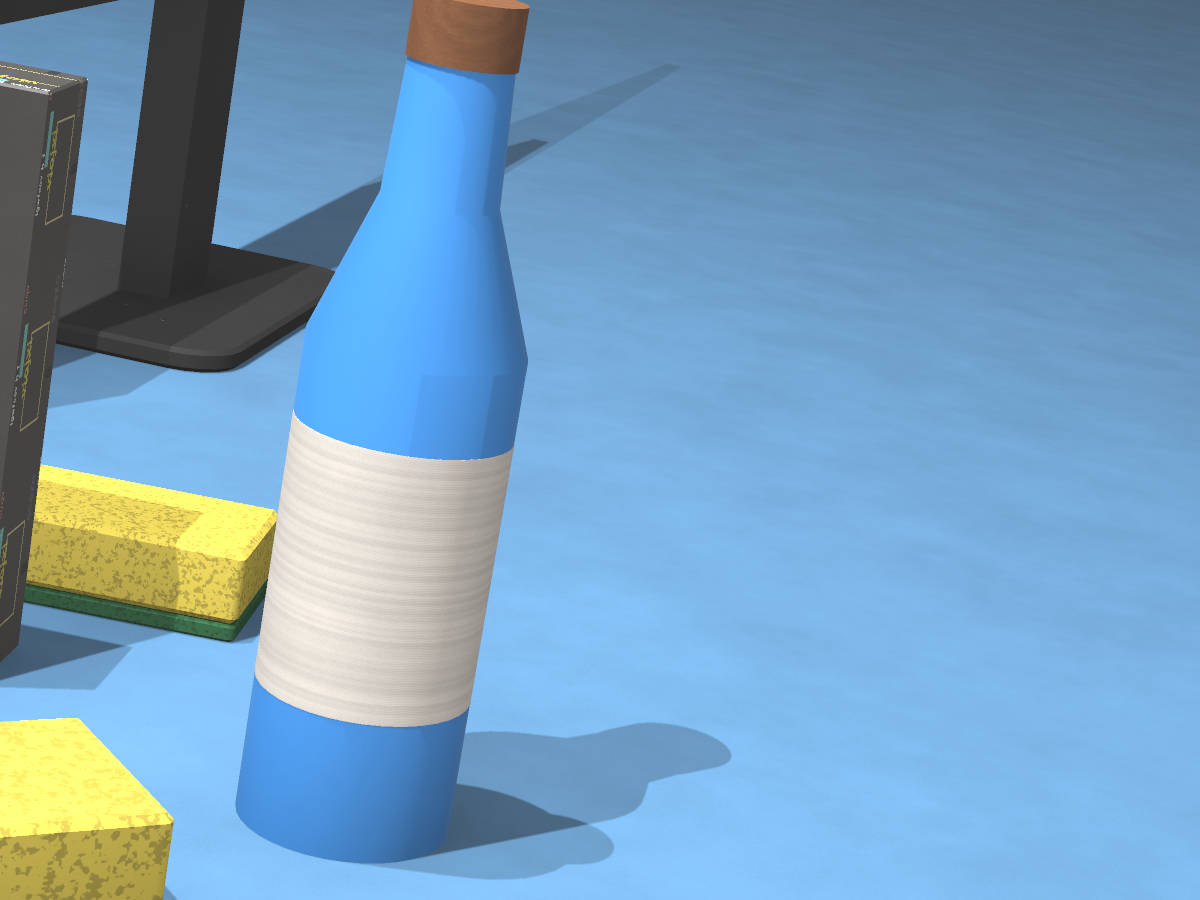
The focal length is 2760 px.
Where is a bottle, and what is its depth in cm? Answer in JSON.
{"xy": [396, 474], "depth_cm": 71.7}
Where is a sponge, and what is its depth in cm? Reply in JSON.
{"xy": [148, 554], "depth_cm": 88.6}
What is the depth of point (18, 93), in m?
0.774
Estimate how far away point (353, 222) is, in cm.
158.0
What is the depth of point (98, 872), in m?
0.666
